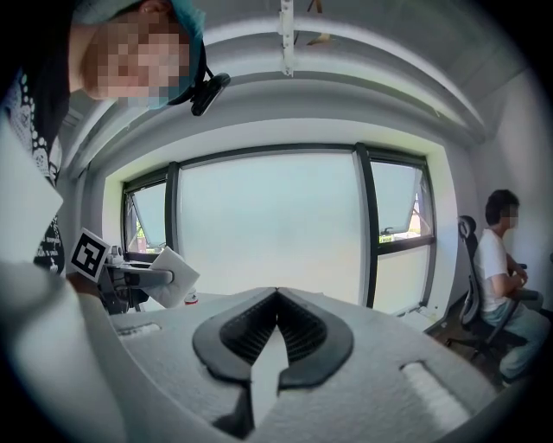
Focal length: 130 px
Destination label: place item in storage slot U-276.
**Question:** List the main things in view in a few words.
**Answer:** Two people, windows, office chair, black gripper jaws, square marker

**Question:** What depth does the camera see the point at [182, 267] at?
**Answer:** ~205 millimeters

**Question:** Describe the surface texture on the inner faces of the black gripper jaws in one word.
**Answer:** Ridged

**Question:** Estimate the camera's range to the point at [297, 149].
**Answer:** ~956 millimeters

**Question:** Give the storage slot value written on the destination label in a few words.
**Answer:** Slot U-276

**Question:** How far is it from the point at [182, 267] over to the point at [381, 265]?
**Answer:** ~1352 millimeters

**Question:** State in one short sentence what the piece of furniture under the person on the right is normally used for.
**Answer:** It is used for sitting on.

